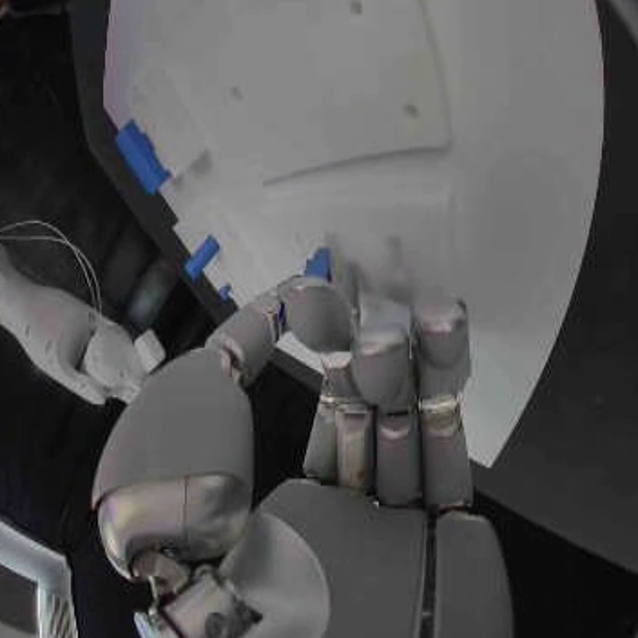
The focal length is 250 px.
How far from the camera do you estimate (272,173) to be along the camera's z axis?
0.128 m

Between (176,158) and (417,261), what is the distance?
0.179 m

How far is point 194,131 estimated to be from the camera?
14.4 cm

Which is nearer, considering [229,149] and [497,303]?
[497,303]

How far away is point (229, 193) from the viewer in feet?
0.590

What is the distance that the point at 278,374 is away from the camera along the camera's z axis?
937 mm

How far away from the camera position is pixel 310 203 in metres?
0.130

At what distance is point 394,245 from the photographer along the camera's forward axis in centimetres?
11.2

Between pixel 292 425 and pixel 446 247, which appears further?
pixel 292 425

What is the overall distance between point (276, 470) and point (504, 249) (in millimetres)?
792

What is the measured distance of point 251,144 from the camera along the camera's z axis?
0.400 feet

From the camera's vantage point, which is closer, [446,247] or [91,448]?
[446,247]

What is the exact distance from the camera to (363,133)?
0.084 metres

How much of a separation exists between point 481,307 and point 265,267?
0.178 m

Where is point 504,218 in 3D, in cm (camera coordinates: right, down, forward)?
(7.0, -3.1, 7.6)

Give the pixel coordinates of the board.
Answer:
[401, 71]

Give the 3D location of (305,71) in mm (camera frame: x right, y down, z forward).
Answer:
(-3, -76, 78)

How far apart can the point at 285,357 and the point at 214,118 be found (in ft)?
1.223
